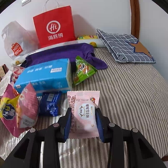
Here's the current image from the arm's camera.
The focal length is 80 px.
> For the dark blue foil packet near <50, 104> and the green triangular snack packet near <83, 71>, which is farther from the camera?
green triangular snack packet
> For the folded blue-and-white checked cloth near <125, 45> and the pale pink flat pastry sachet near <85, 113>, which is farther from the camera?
folded blue-and-white checked cloth
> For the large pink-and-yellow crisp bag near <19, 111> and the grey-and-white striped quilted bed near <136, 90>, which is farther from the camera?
grey-and-white striped quilted bed
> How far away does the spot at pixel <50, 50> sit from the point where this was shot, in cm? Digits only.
37.6
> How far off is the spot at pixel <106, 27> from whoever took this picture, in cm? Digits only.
46.2
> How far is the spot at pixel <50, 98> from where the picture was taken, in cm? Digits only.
16.1
